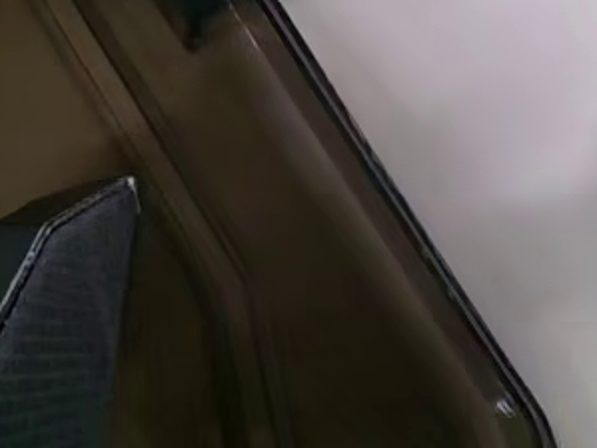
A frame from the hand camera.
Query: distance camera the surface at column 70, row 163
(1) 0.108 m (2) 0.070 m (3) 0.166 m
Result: 1
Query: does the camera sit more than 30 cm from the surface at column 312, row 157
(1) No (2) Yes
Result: 1
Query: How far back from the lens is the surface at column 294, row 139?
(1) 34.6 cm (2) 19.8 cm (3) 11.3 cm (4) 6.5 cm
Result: 3
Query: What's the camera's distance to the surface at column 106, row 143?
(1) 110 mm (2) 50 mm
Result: 1
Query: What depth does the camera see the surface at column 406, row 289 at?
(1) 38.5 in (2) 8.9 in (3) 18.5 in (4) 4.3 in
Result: 4
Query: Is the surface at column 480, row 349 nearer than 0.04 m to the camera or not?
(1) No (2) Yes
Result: 1
